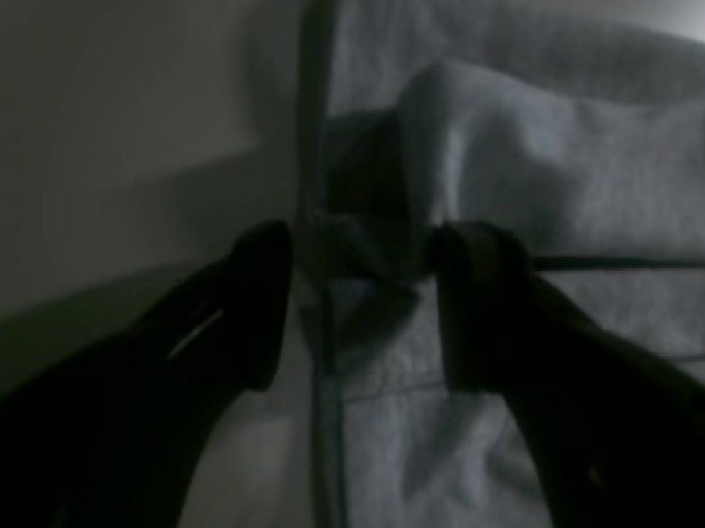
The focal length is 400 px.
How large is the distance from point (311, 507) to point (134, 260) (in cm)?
9.7

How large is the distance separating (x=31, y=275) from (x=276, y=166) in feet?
0.248

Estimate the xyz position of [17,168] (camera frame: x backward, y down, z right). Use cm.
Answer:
(-11.6, -2.7, -9.3)

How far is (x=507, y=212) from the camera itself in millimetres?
128

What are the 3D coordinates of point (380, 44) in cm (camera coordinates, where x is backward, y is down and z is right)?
(-12.7, -7.0, 0.9)

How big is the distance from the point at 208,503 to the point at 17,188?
109mm

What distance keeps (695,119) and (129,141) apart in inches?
7.97

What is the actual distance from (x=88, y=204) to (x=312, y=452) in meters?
0.102

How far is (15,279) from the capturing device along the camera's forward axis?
11.6cm

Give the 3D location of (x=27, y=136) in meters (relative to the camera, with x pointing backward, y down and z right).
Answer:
(-0.116, -0.036, -0.091)

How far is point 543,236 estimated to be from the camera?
0.131m

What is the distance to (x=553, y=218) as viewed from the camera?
0.422ft

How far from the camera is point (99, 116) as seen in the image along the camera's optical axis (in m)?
0.120

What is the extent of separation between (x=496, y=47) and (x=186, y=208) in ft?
0.381

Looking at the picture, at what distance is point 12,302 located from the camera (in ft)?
0.380

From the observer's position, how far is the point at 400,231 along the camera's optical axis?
11.7 centimetres

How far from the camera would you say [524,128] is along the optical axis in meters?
0.121

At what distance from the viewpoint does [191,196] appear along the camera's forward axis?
0.125 meters
